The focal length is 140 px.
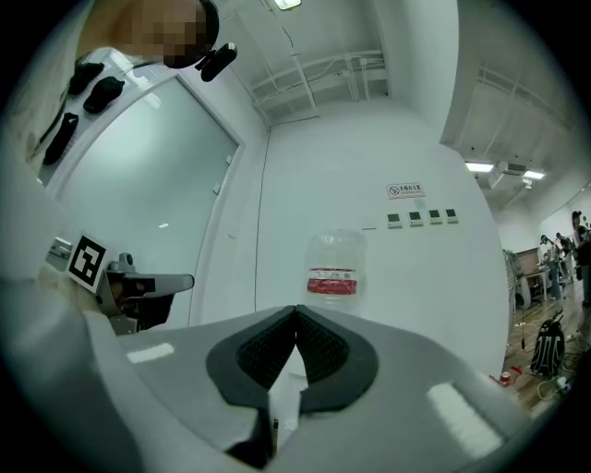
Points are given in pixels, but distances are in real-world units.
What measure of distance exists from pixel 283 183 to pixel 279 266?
718 mm

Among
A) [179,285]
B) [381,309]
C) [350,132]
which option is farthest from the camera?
[350,132]

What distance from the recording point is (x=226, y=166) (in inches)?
44.13

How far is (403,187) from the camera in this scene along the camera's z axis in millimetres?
779

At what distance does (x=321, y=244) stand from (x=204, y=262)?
0.79m

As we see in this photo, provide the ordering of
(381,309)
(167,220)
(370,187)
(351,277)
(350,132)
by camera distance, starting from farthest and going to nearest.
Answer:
(350,132) > (370,187) > (167,220) > (381,309) > (351,277)

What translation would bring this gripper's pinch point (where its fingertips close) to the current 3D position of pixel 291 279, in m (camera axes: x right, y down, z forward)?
(-0.018, 0.225, 0.735)

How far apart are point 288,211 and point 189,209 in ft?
2.33

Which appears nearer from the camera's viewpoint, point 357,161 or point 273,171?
point 357,161

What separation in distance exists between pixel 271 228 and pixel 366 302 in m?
0.79

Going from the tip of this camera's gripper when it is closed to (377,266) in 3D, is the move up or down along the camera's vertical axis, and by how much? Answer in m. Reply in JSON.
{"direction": "down", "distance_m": 0.122}

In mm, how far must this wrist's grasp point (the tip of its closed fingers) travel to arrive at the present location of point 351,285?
497

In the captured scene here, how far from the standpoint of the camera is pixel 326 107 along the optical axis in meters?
1.51

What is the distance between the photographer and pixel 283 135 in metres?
1.52

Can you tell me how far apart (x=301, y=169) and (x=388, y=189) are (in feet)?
2.38

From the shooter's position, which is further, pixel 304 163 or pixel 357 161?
pixel 304 163

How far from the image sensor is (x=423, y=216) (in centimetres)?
66.9

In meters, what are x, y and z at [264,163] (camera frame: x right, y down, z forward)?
(-0.336, -0.773, 1.408)

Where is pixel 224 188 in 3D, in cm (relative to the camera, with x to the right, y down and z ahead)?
(-58.7, -38.2, 105.9)

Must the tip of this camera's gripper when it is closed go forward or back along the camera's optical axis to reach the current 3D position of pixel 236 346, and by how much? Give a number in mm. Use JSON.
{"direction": "back", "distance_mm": 56}

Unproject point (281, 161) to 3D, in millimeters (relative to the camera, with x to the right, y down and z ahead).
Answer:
(-144, -749, 1317)

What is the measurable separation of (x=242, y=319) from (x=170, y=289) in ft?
0.55

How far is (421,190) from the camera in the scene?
2.356ft

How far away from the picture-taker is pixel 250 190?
131.0 centimetres

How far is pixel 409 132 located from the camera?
0.90 metres

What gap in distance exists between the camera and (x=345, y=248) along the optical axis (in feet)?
1.83

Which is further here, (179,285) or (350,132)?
(350,132)
